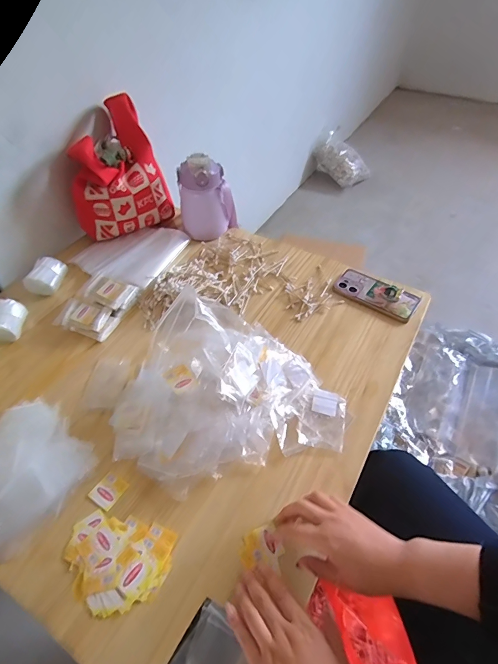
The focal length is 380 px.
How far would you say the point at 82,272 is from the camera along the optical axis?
2.716 ft

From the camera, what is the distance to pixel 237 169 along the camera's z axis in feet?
6.185

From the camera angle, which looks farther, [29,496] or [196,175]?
[196,175]

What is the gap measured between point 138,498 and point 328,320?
44.3 cm

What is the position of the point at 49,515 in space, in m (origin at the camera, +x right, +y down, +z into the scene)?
(-0.261, 0.240, 0.503)

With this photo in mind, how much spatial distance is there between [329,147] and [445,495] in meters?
1.989

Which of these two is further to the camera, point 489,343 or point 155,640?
point 489,343

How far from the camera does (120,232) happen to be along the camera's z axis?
0.877 metres

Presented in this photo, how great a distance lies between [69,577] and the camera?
46.3 cm

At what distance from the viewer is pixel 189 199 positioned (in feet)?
2.793

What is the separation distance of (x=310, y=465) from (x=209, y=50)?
1.661 meters

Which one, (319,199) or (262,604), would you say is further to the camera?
(319,199)

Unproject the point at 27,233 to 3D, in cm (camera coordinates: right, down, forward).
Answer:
(-46.6, -20.7, 80.8)

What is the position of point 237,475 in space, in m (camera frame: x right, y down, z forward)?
(-0.017, 0.204, 0.545)

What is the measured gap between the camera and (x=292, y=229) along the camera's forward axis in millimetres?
2374

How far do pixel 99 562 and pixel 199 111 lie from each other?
180.5 cm

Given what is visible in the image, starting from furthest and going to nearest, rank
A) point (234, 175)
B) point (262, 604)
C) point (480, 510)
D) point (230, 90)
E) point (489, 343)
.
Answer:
point (234, 175) > point (230, 90) > point (489, 343) > point (480, 510) > point (262, 604)

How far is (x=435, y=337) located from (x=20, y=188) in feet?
3.783

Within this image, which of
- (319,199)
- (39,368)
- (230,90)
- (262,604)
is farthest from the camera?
(319,199)

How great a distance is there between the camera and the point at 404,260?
1701mm

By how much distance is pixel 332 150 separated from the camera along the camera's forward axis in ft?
6.775

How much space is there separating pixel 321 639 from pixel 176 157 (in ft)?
6.355

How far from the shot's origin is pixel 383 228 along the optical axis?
5.811 feet
